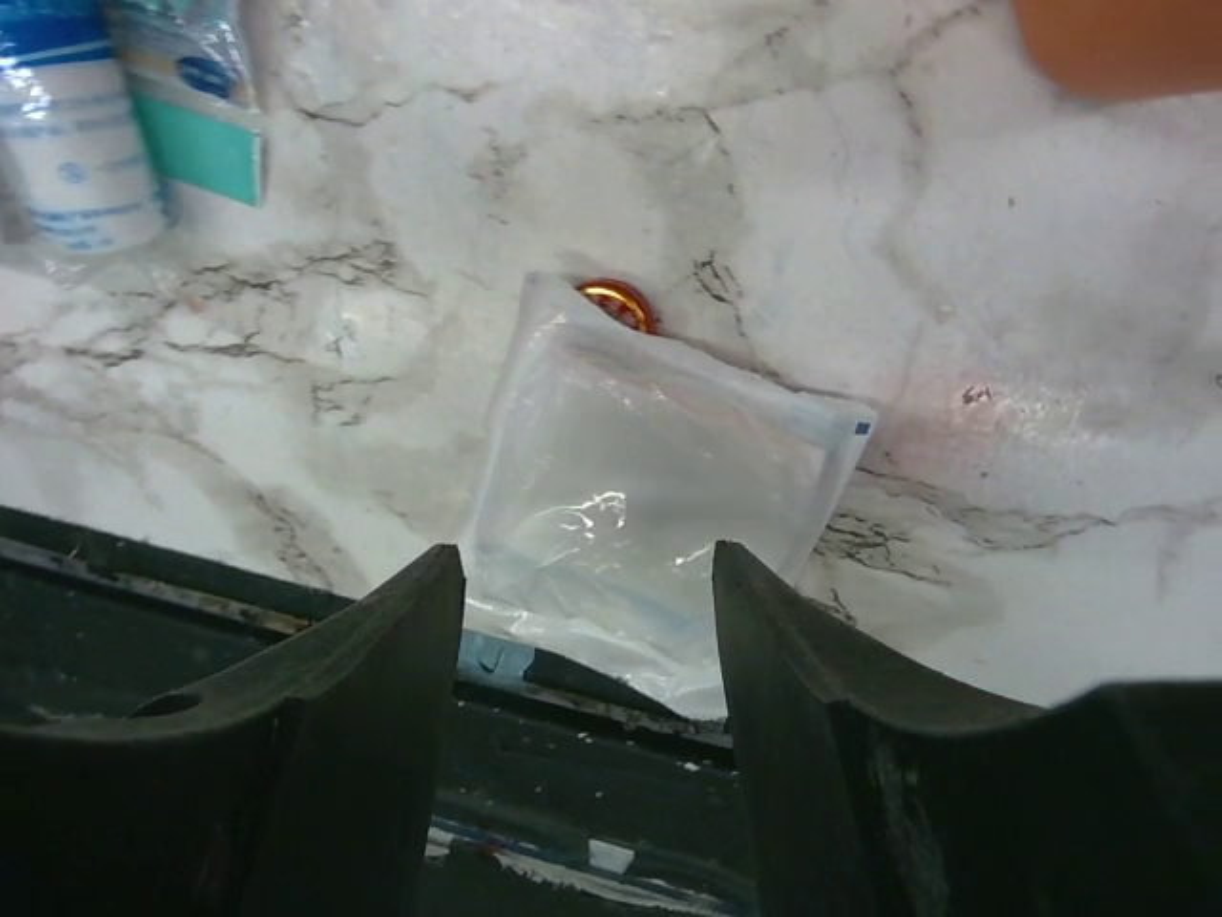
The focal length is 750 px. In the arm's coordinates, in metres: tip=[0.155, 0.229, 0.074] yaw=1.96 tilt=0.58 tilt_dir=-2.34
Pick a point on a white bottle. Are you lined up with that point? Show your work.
White bottle: pixel (83, 176)
Spot straight below the gripper: (648, 462)
Error right in the picture ≈ -0.135 m
Error up in the picture ≈ 0.074 m
Picture right, in the arm's axes = (cos(yaw), sin(yaw)) = (cos(1.96), sin(1.96)) = (-0.379, 0.925)
Picture up, in the arm's axes = (-sin(yaw), cos(yaw)) = (-0.925, -0.379)
Move = error right · picture right + error up · picture up = -0.135 · (-0.379, 0.925) + 0.074 · (-0.925, -0.379) = (-0.017, -0.153) m
New position = tip + move = (0.155, 0.229) + (-0.017, -0.153) = (0.138, 0.076) m
Distance to move = √((-0.017)² + (-0.153)²) = 0.154 m
Lined up (within 0.02 m)? 0.154 ≥ 0.02, so no
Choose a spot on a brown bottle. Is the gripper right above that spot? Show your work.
Brown bottle: pixel (1110, 48)
Spot straight below the gripper: (648, 462)
Error right in the picture ≈ 0.082 m
Error up in the picture ≈ 0.090 m
Picture right, in the arm's axes = (cos(yaw), sin(yaw)) = (cos(1.96), sin(1.96)) = (-0.379, 0.925)
Picture up, in the arm's axes = (-sin(yaw), cos(yaw)) = (-0.925, -0.379)
Move = error right · picture right + error up · picture up = 0.082 · (-0.379, 0.925) + 0.090 · (-0.925, -0.379) = (-0.114, 0.042) m
New position = tip + move = (0.155, 0.229) + (-0.114, 0.042) = (0.041, 0.271) m
Distance to move = √((-0.114)² + 0.042²) = 0.121 m
Lined up (within 0.02 m)? 0.121 ≥ 0.02, so no
